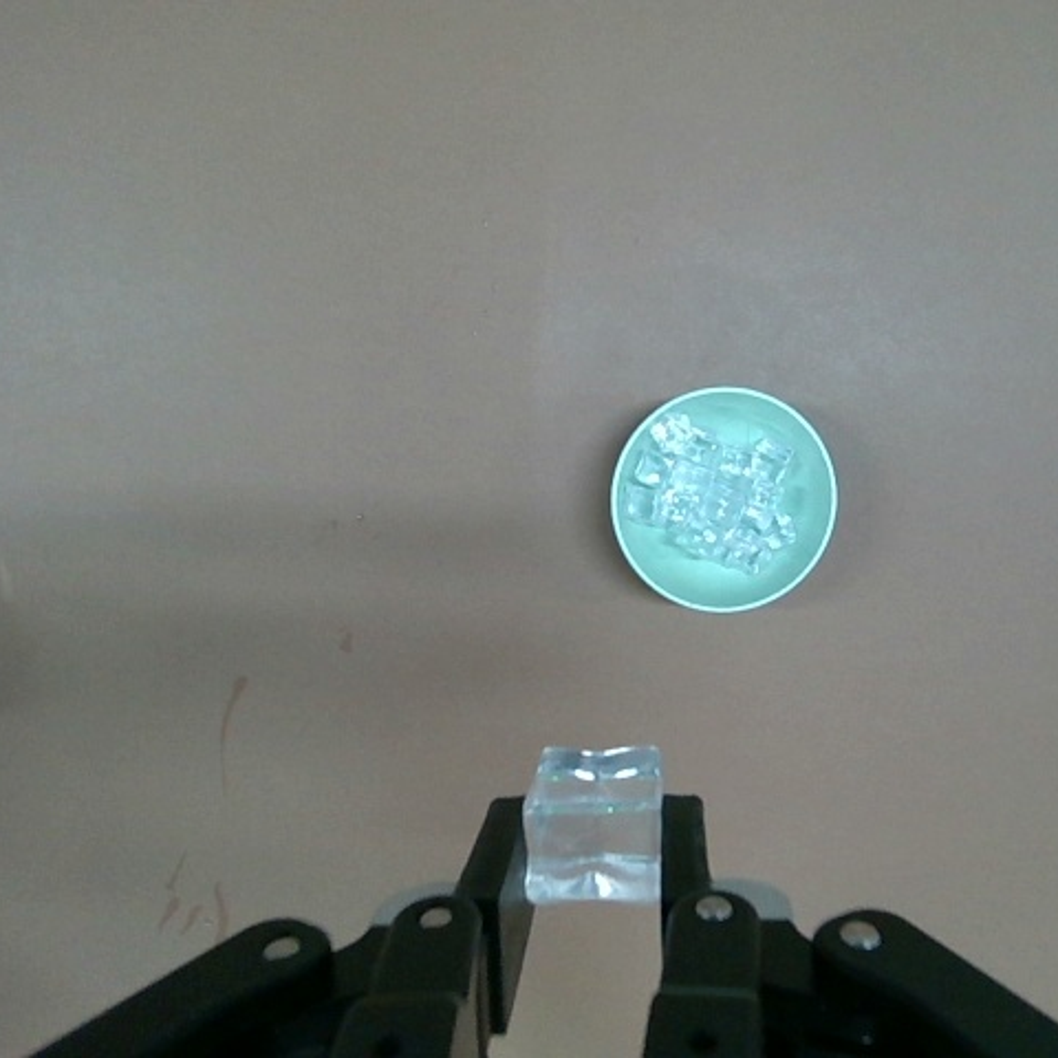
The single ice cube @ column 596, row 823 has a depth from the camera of 144 mm.
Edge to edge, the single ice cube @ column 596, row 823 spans 24 mm.
